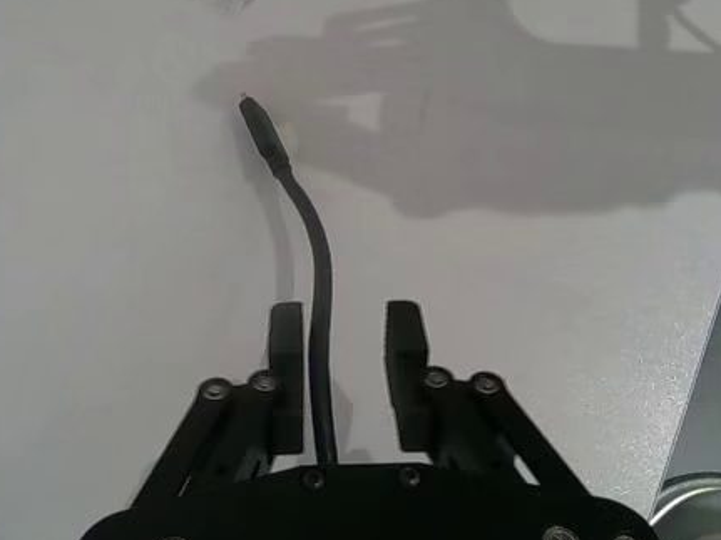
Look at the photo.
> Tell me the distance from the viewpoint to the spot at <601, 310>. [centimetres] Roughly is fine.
The distance between the lens and the spot at <601, 310> is 21 cm.
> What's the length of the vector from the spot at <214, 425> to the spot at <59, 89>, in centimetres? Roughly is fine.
Going straight from the spot at <214, 425> to the spot at <59, 89> covers 19 cm.
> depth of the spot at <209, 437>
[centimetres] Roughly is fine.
Relative to the camera, the spot at <209, 437> sits at a depth of 13 cm.
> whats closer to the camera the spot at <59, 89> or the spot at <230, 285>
Comparing how far the spot at <59, 89> and the spot at <230, 285> are from the camera, the nearer is the spot at <230, 285>.
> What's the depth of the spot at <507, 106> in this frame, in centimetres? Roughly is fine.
The estimated depth of the spot at <507, 106> from the camera is 24 cm.
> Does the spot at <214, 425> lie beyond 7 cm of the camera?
Yes.
